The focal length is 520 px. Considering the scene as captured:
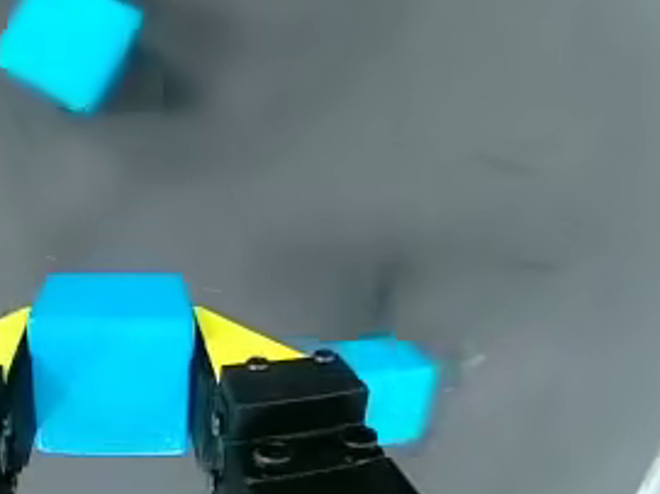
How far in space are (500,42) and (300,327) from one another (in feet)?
0.442

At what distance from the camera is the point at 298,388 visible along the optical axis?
82mm

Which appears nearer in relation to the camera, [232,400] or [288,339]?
[232,400]

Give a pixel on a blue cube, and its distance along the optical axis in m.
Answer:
(110, 388), 0.085 m

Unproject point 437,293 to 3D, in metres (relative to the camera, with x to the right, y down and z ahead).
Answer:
(0.043, 0.019, 0.203)

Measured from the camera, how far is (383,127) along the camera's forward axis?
18.0 cm

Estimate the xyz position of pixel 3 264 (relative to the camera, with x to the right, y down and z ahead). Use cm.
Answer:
(-10.3, 0.9, 14.2)

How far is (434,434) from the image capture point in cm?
22.1

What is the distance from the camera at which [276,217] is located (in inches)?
6.75

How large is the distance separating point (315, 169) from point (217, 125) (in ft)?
0.119

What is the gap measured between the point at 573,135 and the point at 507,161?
0.149 feet

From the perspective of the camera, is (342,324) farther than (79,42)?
Yes

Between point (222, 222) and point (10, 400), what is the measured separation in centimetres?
10.1

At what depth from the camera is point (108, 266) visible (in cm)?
15.5

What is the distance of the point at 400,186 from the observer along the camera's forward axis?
187 mm

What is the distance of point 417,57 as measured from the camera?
180mm

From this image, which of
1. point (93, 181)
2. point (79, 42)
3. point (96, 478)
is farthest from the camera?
point (96, 478)

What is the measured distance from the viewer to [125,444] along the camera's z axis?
0.090 metres
